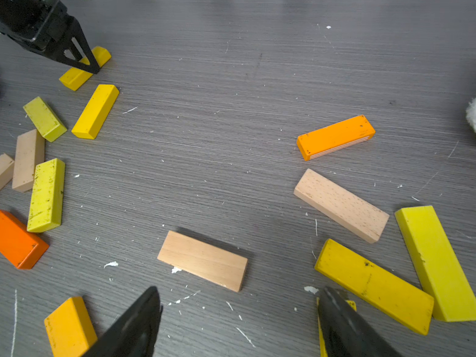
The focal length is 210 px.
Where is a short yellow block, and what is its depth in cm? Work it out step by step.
Location: (89, 124)
Edge pixels: (81, 138), (112, 84)
Span in the image = sqrt((112 - 81)**2 + (138 - 84)**2) = 62 px
Real span ~ 9.4 cm
Depth = focal length * real span / span in the image = 210 * 9.4 / 62 = 31.8 cm
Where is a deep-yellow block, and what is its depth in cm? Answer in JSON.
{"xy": [440, 273], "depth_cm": 17.5}
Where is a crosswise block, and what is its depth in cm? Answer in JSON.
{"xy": [50, 126], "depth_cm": 31.1}
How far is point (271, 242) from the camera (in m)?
0.216
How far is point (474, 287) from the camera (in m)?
0.179
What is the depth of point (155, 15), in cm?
44.5
